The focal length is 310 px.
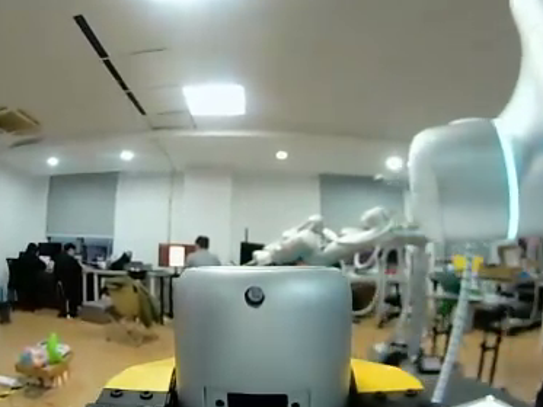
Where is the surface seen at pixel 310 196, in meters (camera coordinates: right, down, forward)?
(0.619, -0.106, 4.845)

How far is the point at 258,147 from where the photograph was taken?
4.22 meters

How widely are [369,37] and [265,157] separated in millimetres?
2752

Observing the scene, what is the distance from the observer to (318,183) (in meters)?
4.90

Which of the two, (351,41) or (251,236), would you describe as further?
(251,236)

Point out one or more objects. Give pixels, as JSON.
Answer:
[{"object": "silver inspection probe", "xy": [262, 352]}]

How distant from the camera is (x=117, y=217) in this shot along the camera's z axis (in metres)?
4.59

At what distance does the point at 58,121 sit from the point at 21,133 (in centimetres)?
77.0

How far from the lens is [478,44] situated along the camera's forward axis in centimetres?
178.6

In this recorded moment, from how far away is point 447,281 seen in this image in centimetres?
203.3

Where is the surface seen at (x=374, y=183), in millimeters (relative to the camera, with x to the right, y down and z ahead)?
(1724, -347, 4962)

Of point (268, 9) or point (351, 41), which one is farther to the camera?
point (351, 41)

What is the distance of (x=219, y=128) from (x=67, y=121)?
77.44 inches

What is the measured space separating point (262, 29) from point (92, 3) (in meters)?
1.24

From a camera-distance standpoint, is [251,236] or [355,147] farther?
[251,236]

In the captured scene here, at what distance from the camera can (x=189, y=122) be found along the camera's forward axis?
3604mm

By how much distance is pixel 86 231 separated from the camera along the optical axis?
449.0 cm

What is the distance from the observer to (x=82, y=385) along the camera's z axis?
169.5cm
